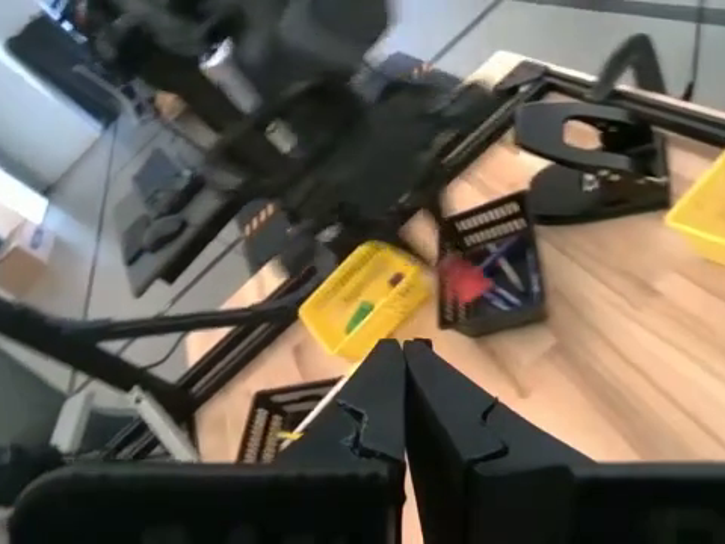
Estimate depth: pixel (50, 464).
roughly 76.0 centimetres

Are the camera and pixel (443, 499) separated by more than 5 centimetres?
yep

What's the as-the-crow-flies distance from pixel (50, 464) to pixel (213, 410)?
roughly 28.1 centimetres

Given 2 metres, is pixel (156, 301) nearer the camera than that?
nope

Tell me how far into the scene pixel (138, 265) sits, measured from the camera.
roughly 108.0 centimetres

